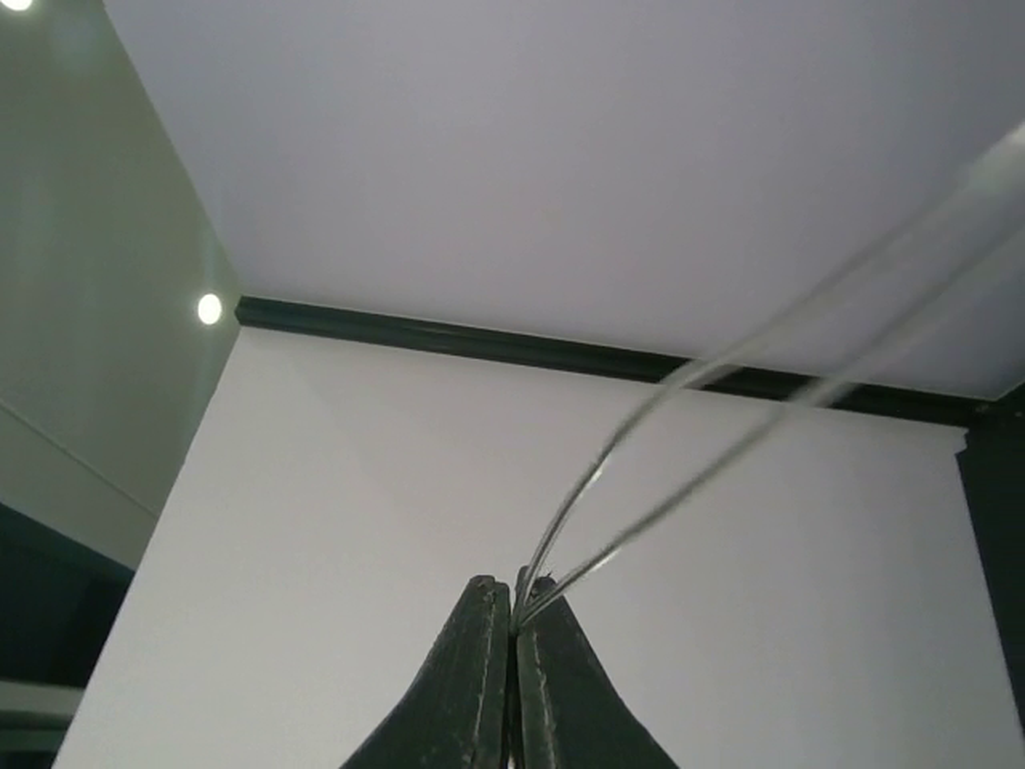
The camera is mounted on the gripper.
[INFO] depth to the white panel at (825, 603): 68.7 cm.
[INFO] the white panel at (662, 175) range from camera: 56.4 cm.
